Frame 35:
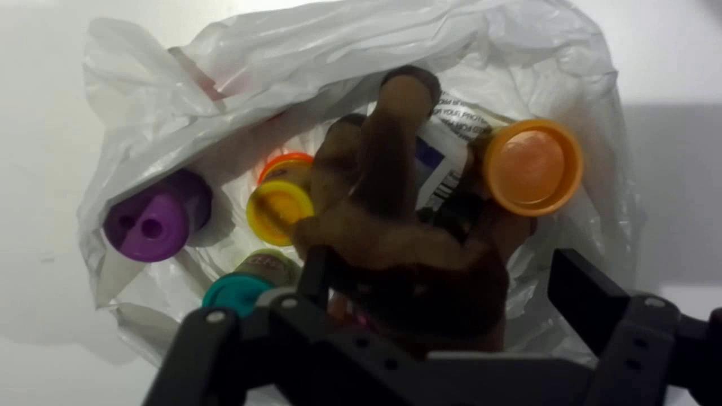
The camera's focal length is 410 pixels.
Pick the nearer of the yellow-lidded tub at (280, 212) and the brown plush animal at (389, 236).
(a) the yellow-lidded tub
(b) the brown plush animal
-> b
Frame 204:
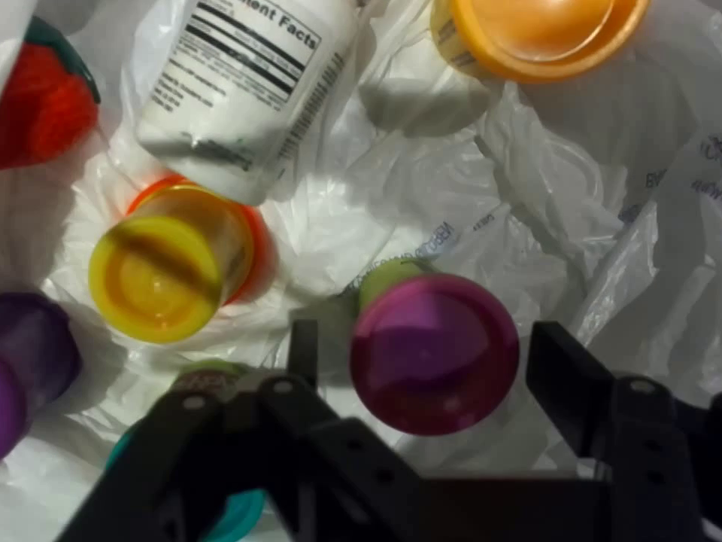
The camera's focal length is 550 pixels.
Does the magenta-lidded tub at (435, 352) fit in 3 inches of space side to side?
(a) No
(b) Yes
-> b
